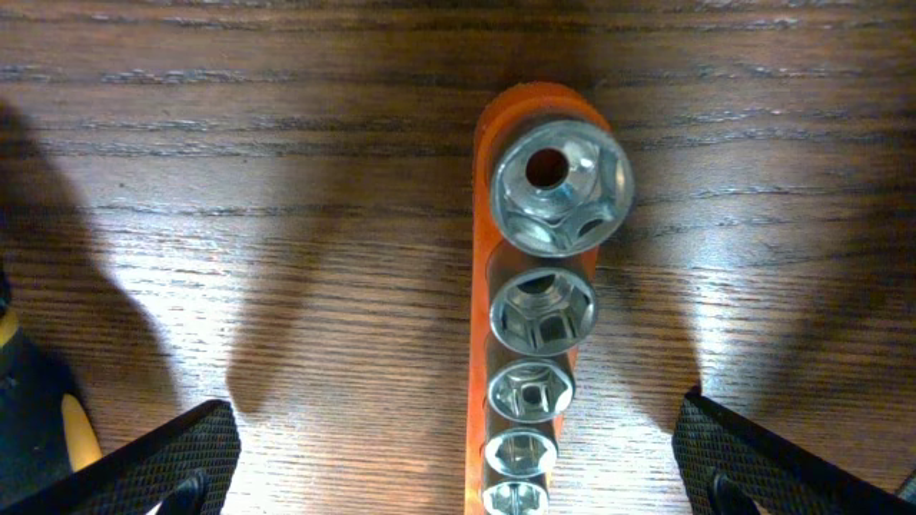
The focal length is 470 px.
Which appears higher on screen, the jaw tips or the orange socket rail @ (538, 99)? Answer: the orange socket rail @ (538, 99)
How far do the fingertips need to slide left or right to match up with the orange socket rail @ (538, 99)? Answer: right by 11 mm
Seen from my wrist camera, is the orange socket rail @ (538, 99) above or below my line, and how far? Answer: up by 65 mm
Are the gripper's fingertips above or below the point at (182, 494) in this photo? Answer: above
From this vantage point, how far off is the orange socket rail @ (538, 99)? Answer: 58 mm
